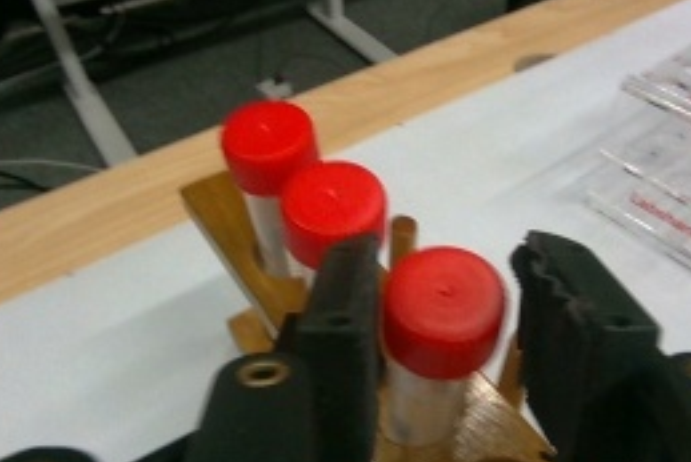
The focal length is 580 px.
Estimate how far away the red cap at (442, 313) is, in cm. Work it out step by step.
Physical size ≈ 1.9 cm
Edge pixels: (442, 249), (442, 377)
Size in the image = 377 − 249 = 128 px
Depth = focal length × physical size ÷ size in the image = 580 × 1.9 ÷ 128 = 8.6 cm
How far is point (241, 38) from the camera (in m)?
1.741
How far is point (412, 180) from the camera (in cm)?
32.2
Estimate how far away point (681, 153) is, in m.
0.270
